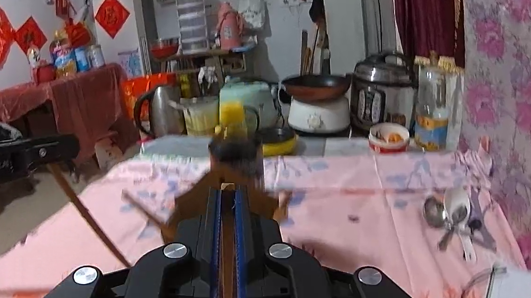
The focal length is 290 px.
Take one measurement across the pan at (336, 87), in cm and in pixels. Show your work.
True size ≈ 22.2 cm
Opposite edges: (283, 88), (348, 88)
Size in pixels = 348 − 283 = 65 px
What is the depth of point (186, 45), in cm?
229.6
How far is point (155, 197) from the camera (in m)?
0.658
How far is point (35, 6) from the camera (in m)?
2.269
